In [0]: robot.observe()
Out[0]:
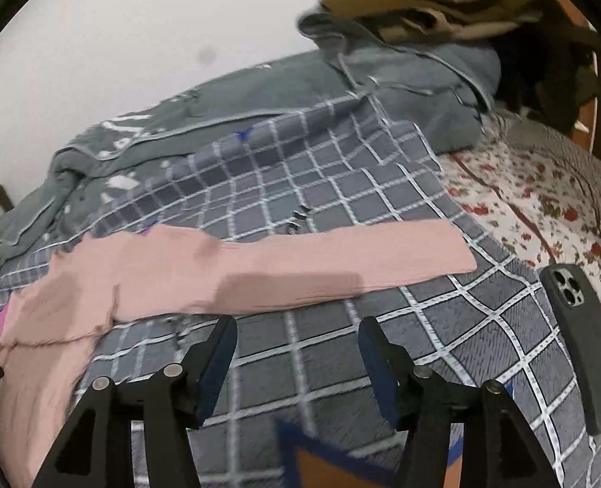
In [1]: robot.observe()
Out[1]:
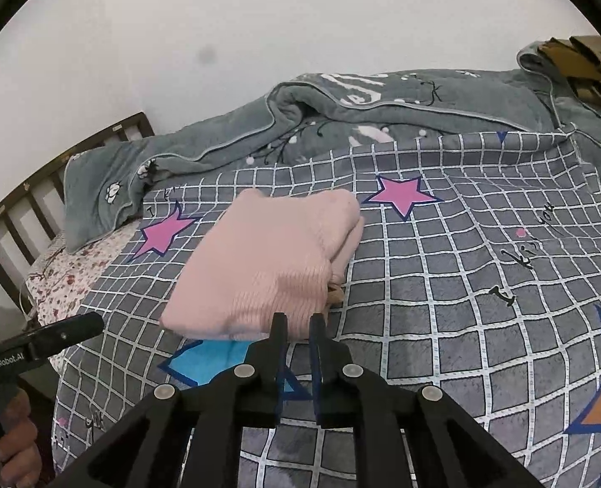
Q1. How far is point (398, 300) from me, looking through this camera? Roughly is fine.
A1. 23 centimetres

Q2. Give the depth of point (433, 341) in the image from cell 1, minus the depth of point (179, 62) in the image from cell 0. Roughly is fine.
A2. -37 centimetres

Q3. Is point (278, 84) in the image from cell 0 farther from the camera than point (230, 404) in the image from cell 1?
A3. yes

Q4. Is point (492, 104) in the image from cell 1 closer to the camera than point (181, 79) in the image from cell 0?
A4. yes

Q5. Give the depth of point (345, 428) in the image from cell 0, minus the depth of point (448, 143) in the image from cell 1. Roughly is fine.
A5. -28 centimetres

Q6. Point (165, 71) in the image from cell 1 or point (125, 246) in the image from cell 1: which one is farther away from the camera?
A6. point (165, 71) in the image from cell 1

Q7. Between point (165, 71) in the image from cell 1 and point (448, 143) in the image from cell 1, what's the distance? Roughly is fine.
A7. 112 centimetres

